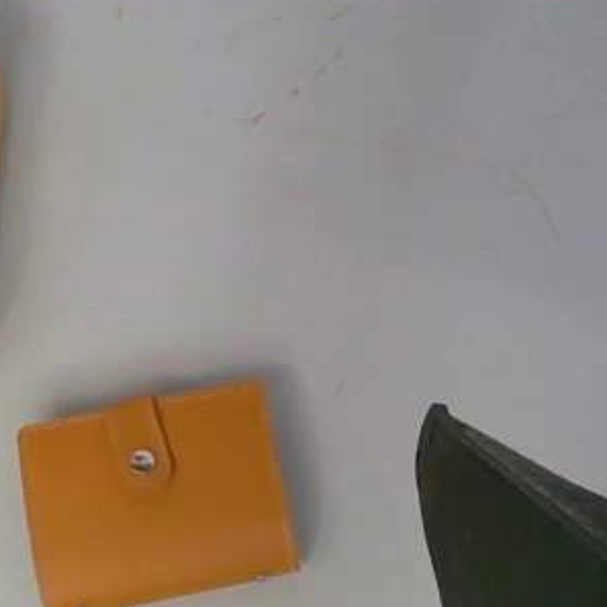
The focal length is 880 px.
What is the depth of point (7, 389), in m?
0.39
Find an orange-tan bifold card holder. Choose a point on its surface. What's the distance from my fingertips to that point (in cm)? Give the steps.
Where the fingertips would meet: at (165, 431), depth ≈ 14.9 cm
Orange-tan bifold card holder: at (152, 475), depth ≈ 34.4 cm
Ahead = object depth - fingertip depth = 34.4 - 14.9 = 19.5 cm
Right of the fingertips ≈ -0.7 cm
Down from the fingertips ≈ 3.9 cm
Distance = √(ahead² + right² + down²) = √(19.5² + (-0.7)² + 3.9²) = 19.9 cm
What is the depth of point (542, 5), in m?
0.38
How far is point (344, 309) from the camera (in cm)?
36.9
